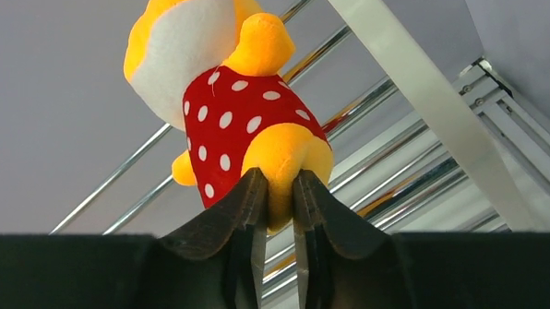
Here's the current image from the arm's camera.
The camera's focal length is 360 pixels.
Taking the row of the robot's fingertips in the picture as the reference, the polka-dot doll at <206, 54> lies above it.
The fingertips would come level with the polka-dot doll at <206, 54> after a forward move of 7.5 centimetres.
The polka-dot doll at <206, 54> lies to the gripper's left.
